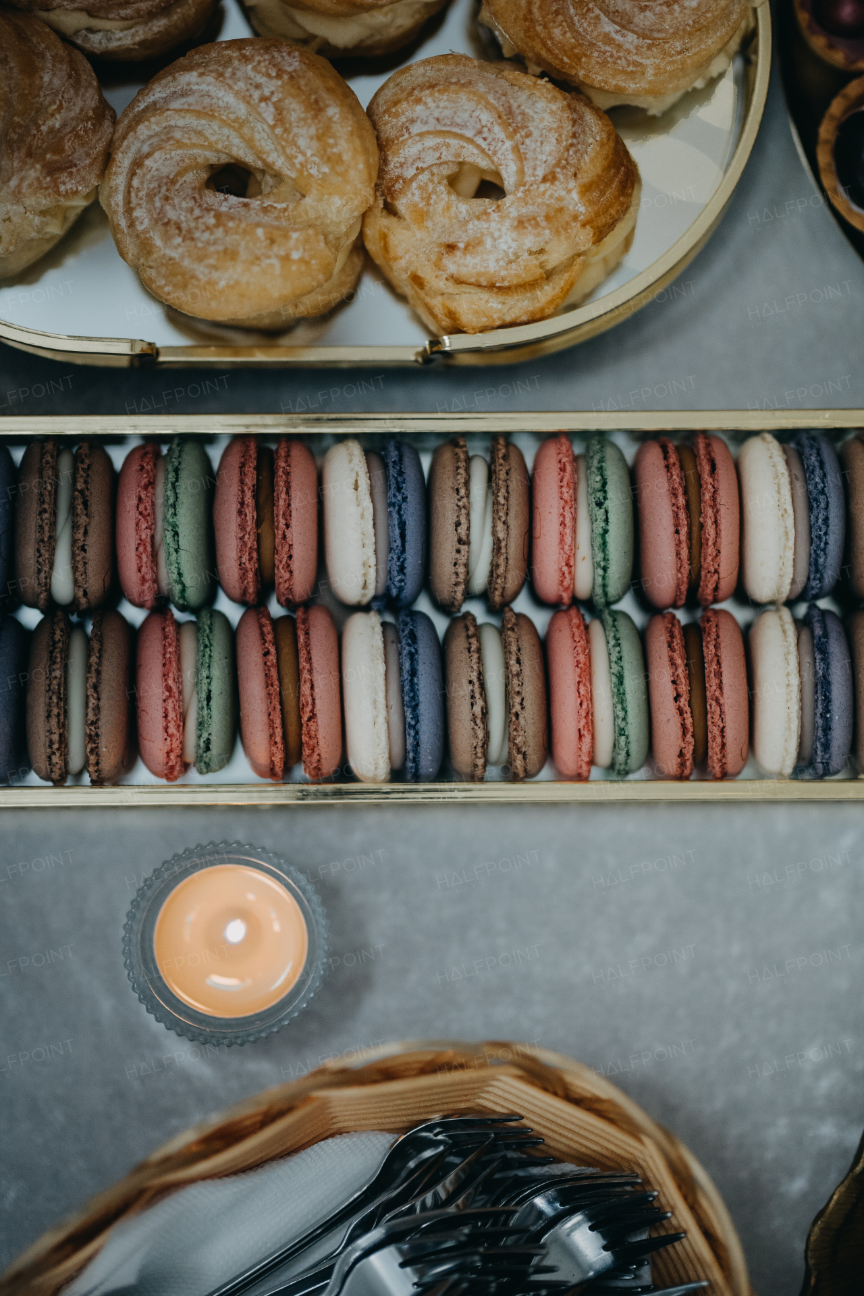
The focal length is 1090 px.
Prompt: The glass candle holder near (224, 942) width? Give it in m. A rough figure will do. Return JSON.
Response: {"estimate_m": 0.06}

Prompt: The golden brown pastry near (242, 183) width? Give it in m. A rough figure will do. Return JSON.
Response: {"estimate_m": 0.07}

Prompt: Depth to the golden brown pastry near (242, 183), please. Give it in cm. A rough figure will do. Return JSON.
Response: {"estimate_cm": 30}

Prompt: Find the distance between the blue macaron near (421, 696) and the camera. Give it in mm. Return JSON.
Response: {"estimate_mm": 294}

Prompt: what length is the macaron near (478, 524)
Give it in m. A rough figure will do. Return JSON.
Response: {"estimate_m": 0.04}

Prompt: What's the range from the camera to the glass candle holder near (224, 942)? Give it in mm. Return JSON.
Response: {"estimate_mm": 307}

